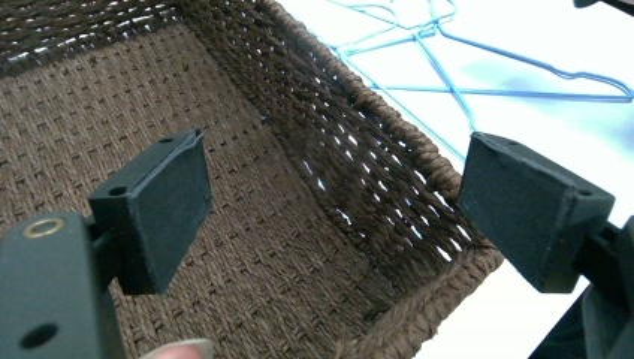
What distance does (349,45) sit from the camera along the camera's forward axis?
1.200 feet

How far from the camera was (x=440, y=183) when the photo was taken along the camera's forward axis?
0.133m

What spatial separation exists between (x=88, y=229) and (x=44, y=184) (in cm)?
23.3

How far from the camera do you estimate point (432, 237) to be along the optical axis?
0.519ft

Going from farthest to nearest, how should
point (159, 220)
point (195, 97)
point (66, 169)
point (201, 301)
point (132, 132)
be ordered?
point (195, 97) > point (132, 132) > point (66, 169) > point (201, 301) > point (159, 220)

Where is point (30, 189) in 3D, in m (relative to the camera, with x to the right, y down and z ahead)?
(-0.210, 0.007, 0.236)

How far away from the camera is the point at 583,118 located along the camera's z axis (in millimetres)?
338

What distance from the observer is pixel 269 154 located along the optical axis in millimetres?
270

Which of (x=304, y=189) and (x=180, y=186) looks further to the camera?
(x=304, y=189)

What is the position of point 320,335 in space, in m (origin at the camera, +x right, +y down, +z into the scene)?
(0.002, 0.097, 0.201)

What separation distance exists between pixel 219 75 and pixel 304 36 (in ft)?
0.552

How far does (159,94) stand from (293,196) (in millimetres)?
161

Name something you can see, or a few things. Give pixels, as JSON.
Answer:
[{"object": "hangers", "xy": [485, 90]}]

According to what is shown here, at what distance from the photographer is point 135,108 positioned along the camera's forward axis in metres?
0.285

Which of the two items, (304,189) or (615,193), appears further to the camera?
(615,193)

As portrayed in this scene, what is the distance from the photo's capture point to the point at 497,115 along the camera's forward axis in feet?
1.078

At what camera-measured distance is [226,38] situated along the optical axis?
272 millimetres

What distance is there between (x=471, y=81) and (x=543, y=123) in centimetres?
8.3
